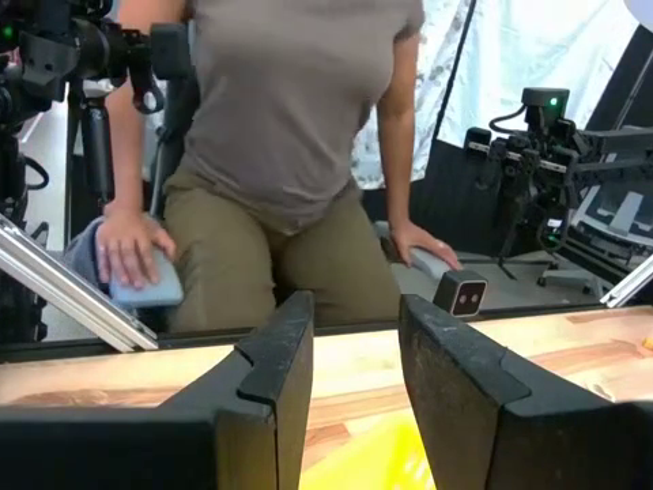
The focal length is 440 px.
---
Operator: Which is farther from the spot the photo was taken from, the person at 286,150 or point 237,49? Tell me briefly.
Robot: My answer is the person at 286,150.
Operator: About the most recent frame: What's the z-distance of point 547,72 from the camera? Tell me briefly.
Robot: Close to 94.0 inches.
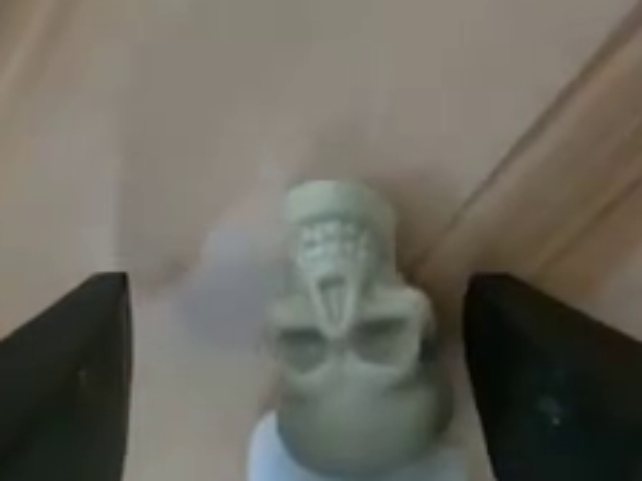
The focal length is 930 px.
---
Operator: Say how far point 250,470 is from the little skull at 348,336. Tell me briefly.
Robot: Roughly 1.0 inches in a straight line.
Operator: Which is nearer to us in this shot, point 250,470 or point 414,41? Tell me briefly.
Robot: Point 414,41 is closer.
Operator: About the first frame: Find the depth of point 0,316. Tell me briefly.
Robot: It's 11.1 inches away.
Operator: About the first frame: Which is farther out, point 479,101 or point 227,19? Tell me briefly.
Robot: It's point 479,101.
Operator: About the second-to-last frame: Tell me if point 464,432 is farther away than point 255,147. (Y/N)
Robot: N
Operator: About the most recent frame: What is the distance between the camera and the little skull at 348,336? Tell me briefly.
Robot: About 4.1 inches.
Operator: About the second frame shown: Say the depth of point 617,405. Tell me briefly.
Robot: Estimated at 3.1 inches.
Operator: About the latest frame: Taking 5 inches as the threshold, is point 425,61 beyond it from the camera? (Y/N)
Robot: N
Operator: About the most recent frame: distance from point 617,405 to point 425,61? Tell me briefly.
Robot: Roughly 1.5 inches.
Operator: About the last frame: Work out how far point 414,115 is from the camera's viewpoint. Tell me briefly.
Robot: It's roughly 3.9 inches from the lens.
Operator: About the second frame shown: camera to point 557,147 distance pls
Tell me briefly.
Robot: It's about 3.9 inches away.
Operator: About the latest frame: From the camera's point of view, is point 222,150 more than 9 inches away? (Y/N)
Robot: N
